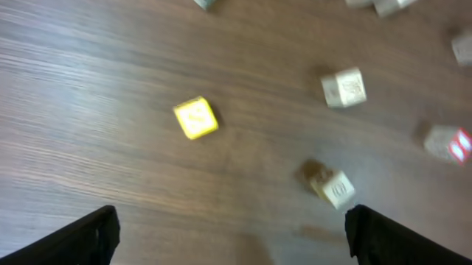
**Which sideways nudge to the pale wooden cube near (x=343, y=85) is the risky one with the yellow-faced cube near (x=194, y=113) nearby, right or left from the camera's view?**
left

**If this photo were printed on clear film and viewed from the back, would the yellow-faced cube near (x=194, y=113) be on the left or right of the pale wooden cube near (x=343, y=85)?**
right

